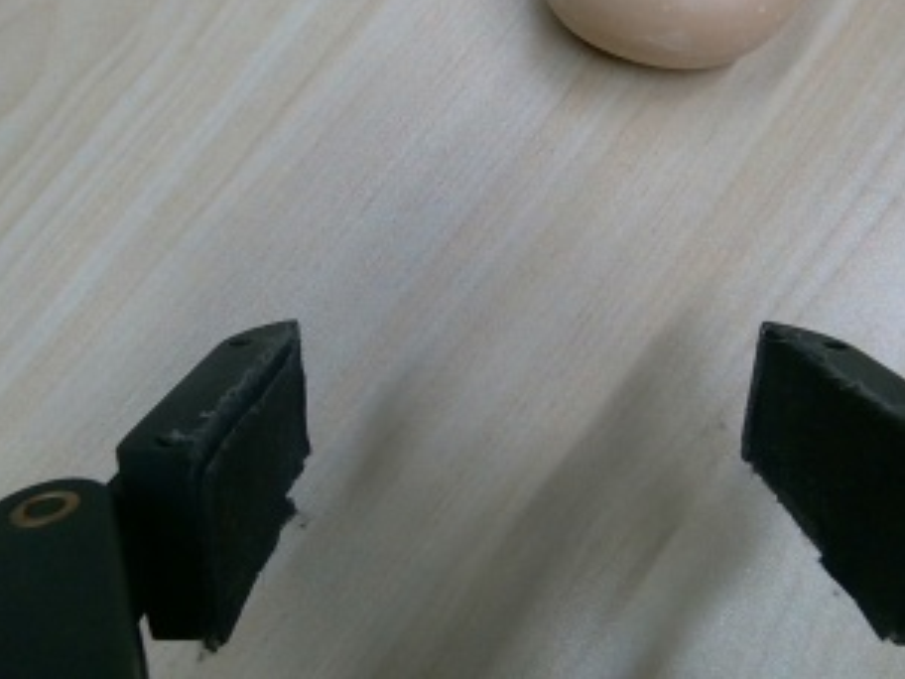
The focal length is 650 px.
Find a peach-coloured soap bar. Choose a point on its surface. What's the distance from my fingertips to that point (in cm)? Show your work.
Where the fingertips would meet: pixel (525, 364), depth ~ 11.4 cm
Peach-coloured soap bar: pixel (668, 16), depth ~ 11.5 cm
Ahead = object depth - fingertip depth = 11.5 - 11.4 = 0.1 cm
Right of the fingertips ~ 2.6 cm
Down from the fingertips ~ -6.2 cm
Total distance = sqrt(ahead**2 + right**2 + down**2) = sqrt(0.1**2 + 2.6**2 + (-6.2)**2) = 6.7 cm
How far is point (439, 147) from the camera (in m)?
0.133
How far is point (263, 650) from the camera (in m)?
0.116
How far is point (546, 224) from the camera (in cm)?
12.9
